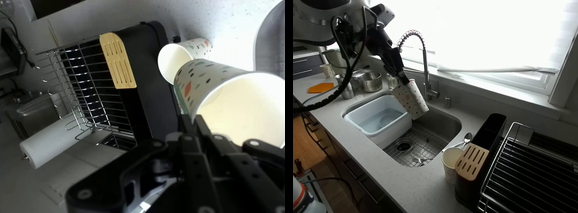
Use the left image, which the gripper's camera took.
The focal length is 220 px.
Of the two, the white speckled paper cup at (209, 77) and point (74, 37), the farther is point (74, 37).
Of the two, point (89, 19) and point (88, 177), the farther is point (89, 19).
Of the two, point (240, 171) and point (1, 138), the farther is point (1, 138).
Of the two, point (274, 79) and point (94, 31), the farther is point (94, 31).
